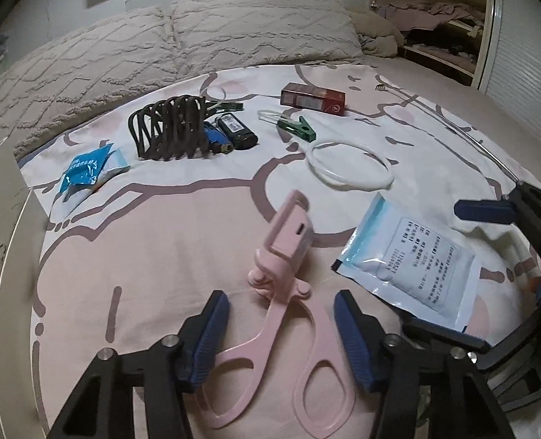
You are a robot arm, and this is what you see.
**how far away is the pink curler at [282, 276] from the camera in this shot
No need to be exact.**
10 centimeters

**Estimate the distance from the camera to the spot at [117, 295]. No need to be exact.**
12 centimeters

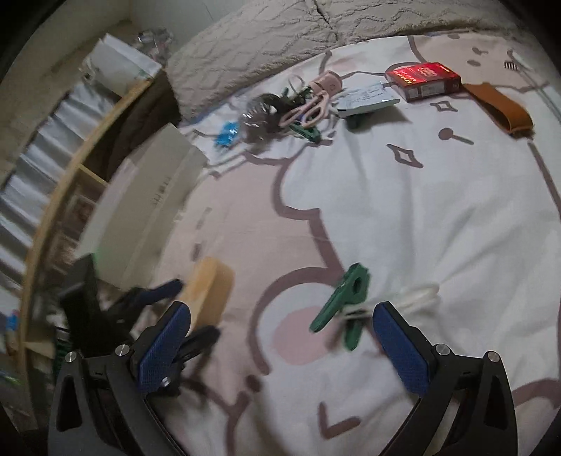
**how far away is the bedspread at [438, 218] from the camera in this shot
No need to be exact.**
12 centimeters

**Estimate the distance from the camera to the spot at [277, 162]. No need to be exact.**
25 centimeters

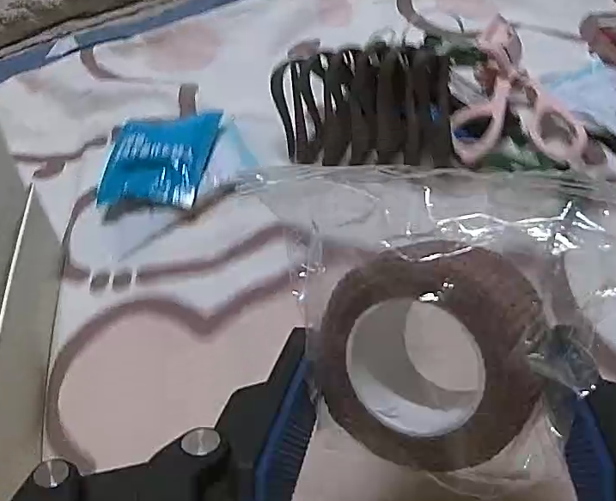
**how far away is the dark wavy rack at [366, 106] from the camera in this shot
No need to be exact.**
25 centimeters

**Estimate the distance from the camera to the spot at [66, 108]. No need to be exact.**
37 centimeters

